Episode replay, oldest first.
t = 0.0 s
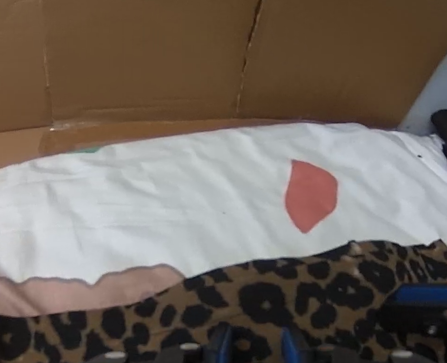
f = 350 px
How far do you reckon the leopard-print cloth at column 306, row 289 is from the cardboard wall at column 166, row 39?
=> 28.5cm.
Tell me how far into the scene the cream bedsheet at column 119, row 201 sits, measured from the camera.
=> 28.0cm.
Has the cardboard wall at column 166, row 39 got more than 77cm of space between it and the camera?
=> No.
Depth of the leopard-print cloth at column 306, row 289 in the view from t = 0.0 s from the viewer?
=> 18.9cm.
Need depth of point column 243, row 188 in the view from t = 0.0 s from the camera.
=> 30.7cm.
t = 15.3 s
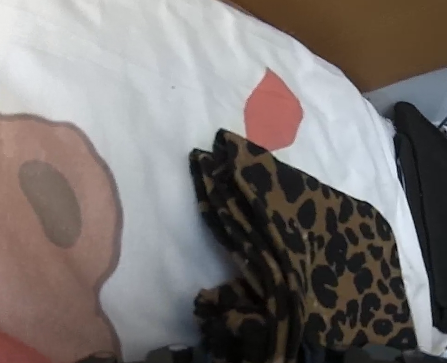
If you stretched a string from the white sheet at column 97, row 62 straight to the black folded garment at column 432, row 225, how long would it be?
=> 39.3cm.
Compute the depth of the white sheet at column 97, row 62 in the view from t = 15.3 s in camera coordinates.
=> 16.7cm.
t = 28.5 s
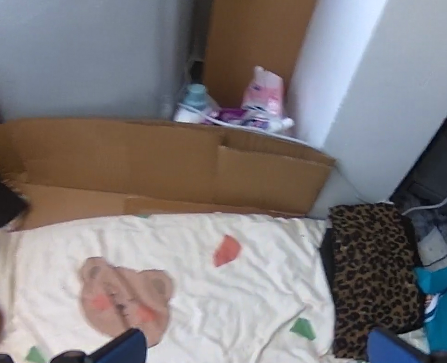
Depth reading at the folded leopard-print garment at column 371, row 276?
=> 70.3cm.
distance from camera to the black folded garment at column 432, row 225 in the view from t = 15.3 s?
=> 36.5cm.
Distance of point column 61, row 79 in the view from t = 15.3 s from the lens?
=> 14.9cm.
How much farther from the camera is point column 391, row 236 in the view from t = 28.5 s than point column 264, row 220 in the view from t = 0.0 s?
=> 49.8cm.
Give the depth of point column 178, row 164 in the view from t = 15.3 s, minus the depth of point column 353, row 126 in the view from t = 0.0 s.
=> -20.6cm.
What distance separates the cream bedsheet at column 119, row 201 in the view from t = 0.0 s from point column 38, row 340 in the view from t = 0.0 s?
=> 13.7cm.
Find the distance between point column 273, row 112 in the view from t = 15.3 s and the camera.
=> 25.2cm.
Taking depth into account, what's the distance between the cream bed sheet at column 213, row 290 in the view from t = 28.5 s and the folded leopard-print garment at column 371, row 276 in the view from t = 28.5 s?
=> 35.6cm.
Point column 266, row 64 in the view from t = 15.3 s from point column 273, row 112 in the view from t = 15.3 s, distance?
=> 4.6cm.
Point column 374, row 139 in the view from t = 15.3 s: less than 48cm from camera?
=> Yes.
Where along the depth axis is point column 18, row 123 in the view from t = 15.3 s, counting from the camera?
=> 12.8cm.
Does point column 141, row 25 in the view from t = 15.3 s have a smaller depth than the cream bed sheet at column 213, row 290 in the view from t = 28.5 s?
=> Yes.
